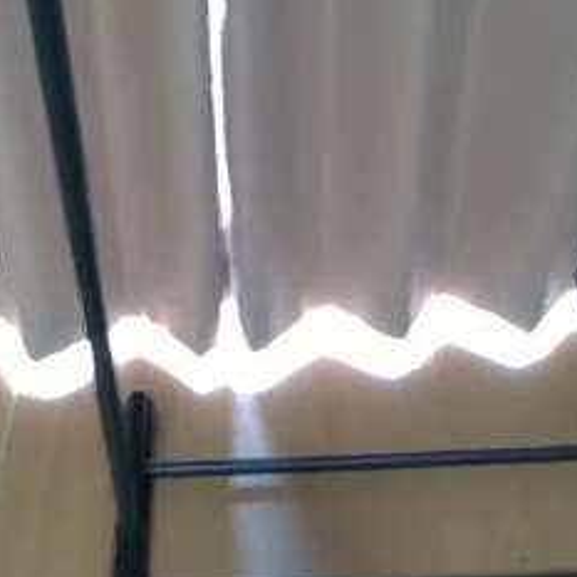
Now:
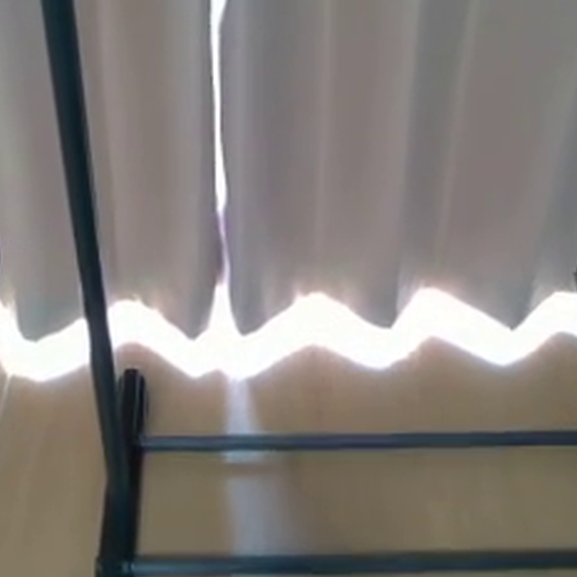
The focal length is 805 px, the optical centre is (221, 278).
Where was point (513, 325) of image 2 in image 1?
[529, 329]
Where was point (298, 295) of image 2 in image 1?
[308, 307]
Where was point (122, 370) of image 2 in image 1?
[128, 391]
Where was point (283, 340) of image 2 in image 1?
[293, 354]
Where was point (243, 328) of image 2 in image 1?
[254, 343]
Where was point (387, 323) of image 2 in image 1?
[400, 332]
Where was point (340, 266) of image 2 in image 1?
[350, 275]
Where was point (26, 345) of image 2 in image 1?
[30, 364]
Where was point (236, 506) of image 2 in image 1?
[249, 533]
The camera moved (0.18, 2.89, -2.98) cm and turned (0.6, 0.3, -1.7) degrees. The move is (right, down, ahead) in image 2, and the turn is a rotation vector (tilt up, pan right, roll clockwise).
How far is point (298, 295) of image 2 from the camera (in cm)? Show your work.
In image 1: (308, 307)
Lens distortion: small
With the camera's turn undone = (308, 307) rotated by (-0.6, -0.3, 1.7) degrees = (303, 318)
Parallax in y = 318 - 295 = 23 px
Pixels from centre = 318 - 278 = 40 px
Depth = (focal length * move down - pixels from centre * move ahead) / parallax = (805 * 2.89 - 40 * (-2.98)) / 23 = (2326.45 - (-119.2)) / 23 = 2445.65 / 23 = 106.3 cm
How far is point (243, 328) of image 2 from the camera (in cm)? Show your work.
In image 1: (254, 343)
Lens distortion: small
With the camera's turn undone = (254, 343) rotated by (-0.6, -0.3, 1.7) degrees = (248, 352)
Parallax in y = 352 - 328 = 24 px
Pixels from centre = 352 - 278 = 74 px
Depth = (focal length * move down - pixels from centre * move ahead) / parallax = (805 * 2.89 - 74 * (-2.98)) / 24 = (2326.45 - (-220.52)) / 24 = 2546.97 / 24 = 106.1 cm
